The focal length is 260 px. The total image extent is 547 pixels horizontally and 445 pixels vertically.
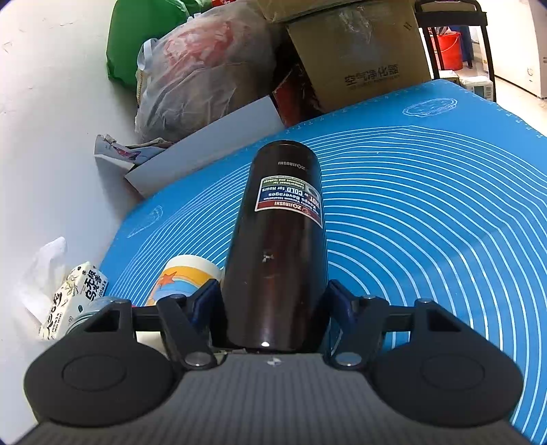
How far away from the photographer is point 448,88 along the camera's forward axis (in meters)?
0.299

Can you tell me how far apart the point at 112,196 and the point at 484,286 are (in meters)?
0.599

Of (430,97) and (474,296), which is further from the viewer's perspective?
(430,97)

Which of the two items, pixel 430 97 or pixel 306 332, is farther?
pixel 430 97

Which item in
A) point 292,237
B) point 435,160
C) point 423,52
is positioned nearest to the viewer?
point 292,237

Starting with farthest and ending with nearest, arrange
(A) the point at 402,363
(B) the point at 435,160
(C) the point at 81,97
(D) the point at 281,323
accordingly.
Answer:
(C) the point at 81,97 → (B) the point at 435,160 → (D) the point at 281,323 → (A) the point at 402,363

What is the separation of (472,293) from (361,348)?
110 mm

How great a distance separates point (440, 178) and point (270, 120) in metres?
0.288

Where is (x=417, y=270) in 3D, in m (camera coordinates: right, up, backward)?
(0.093, -0.031, -0.148)

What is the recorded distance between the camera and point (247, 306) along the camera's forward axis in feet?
0.364

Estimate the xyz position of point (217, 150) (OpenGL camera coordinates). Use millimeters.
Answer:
(-102, 127, -431)

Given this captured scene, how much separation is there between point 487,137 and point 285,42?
17.95 inches

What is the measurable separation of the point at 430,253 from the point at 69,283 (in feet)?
1.338

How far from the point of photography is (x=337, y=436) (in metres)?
0.035

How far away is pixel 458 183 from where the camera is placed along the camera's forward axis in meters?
0.176

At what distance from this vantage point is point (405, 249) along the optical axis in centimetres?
16.3

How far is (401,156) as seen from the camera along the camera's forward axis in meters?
0.234

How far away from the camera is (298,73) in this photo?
0.461 metres

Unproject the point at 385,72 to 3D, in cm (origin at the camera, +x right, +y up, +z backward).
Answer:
(20.0, 27.4, -37.6)

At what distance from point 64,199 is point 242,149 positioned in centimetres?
34.6

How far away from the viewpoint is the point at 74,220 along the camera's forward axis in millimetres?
359

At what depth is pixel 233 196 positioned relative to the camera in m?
0.322
